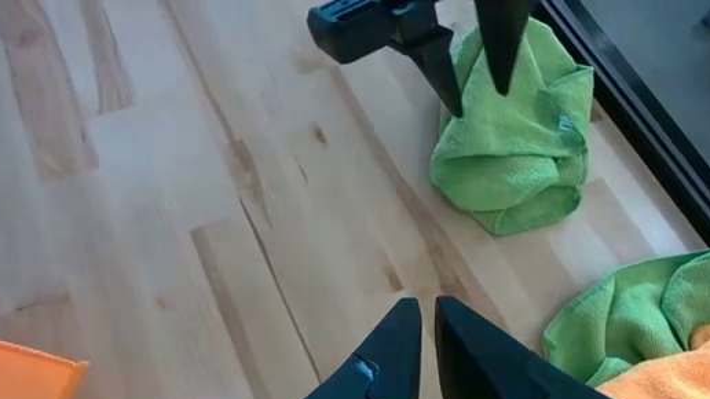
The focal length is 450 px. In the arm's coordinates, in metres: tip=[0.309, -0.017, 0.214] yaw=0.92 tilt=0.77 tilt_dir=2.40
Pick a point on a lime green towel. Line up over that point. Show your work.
Lime green towel: pixel (630, 321)
Where the gripper would land: (381, 396)
Gap right in the image: about 0.191 m
Gap up in the image: about 0.055 m
Image right, in the arm's axes = (cos(yaw), sin(yaw)) = (cos(0.92), sin(0.92)) = (0.606, 0.796)
Image up, in the arm's axes = (-sin(yaw), cos(yaw)) = (-0.796, 0.606)
Move = gap right * image right + gap up * image up = 0.191 * (0.606, 0.796) + 0.055 * (-0.796, 0.606) = (0.072, 0.185) m
Goal = tip + move = (0.309, -0.017) + (0.072, 0.185) = (0.381, 0.168) m
Distance to move = sqrt(0.072^2 + 0.185^2) = 0.199 m
Lined up before moving (within 0.02 m)? 0.199 >= 0.02, so no
